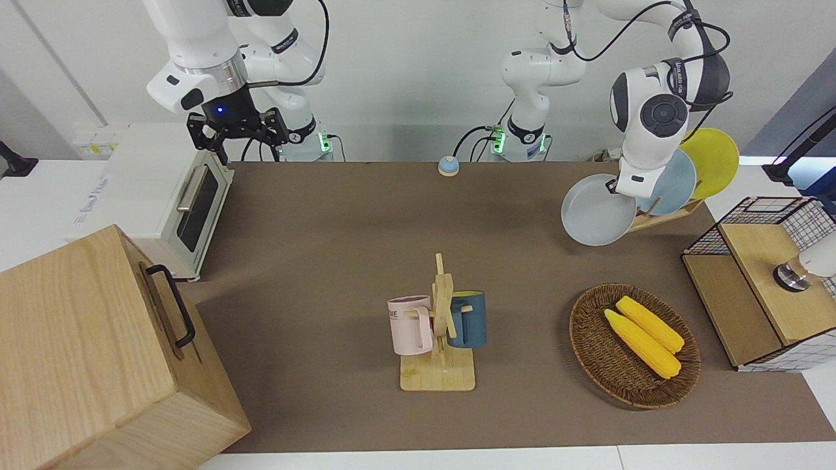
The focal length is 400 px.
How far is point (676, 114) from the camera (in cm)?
64.6
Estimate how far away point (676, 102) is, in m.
0.65
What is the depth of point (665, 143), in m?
0.67
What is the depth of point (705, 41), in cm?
69.8
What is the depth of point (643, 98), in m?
0.68
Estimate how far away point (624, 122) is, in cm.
72.9
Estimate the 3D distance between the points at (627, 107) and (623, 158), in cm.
11.3
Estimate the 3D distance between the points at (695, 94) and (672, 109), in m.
0.09
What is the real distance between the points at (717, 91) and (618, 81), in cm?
15.6
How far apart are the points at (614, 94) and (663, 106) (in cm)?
10.4
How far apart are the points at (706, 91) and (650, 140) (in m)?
0.13
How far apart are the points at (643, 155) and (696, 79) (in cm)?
14.5
